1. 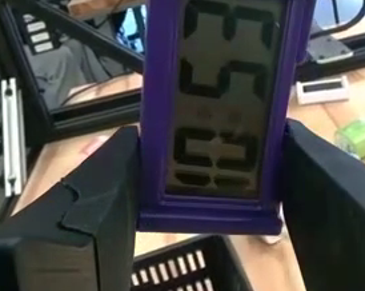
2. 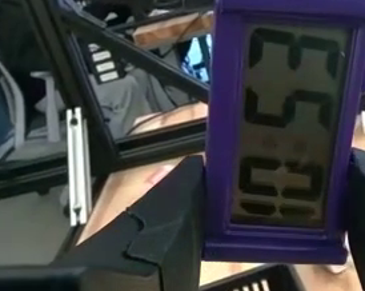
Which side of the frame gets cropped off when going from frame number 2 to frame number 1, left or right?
left
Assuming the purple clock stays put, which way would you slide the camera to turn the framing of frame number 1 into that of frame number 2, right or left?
left
